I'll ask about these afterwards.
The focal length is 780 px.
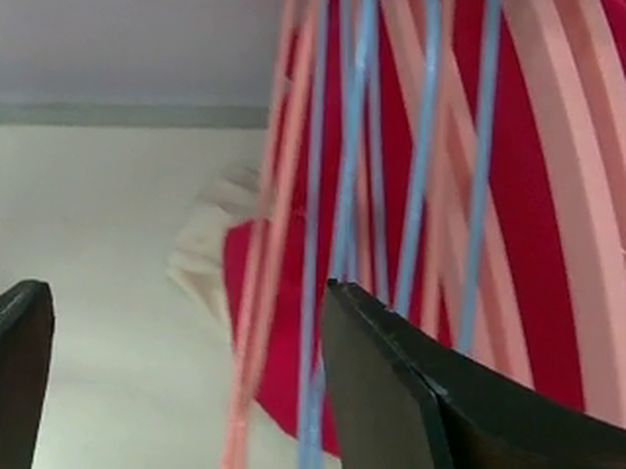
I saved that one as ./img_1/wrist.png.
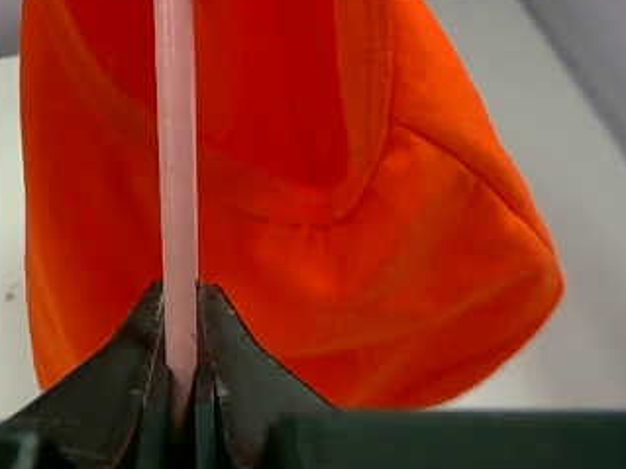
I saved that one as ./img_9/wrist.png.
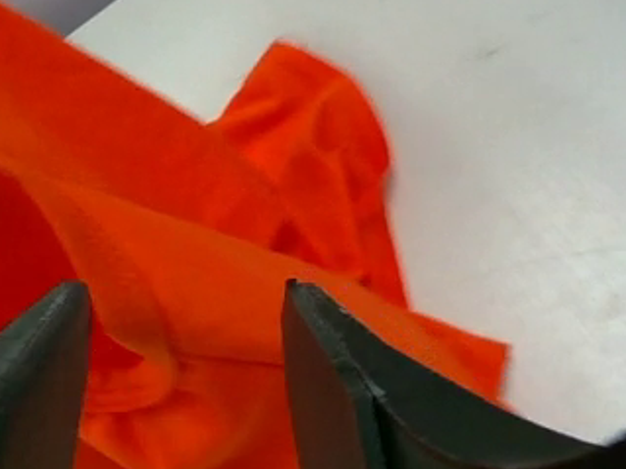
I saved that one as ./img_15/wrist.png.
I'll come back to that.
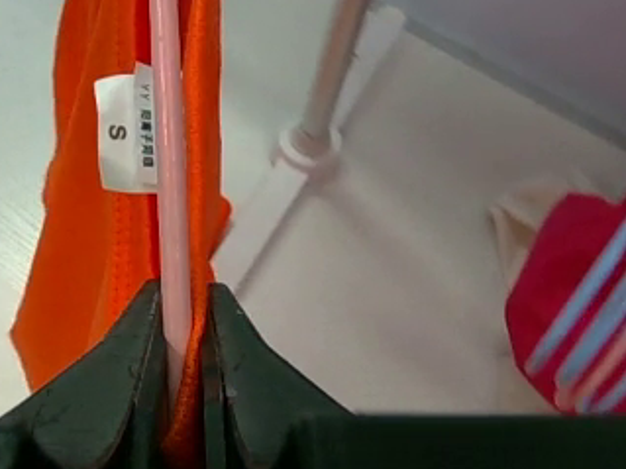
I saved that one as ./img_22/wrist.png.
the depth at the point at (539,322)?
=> 578 mm
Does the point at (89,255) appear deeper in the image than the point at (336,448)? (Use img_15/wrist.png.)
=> yes
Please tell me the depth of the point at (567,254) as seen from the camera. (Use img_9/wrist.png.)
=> 686 mm
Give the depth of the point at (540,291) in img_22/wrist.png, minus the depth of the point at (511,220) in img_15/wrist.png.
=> 118 mm
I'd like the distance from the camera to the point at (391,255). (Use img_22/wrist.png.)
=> 656 mm
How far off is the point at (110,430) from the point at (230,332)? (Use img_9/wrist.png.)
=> 38 mm
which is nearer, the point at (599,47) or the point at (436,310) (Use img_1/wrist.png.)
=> the point at (599,47)
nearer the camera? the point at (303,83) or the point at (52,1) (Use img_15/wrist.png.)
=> the point at (303,83)
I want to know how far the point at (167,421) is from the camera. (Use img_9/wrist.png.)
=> 83 mm
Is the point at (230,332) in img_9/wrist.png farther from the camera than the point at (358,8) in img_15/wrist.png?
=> no
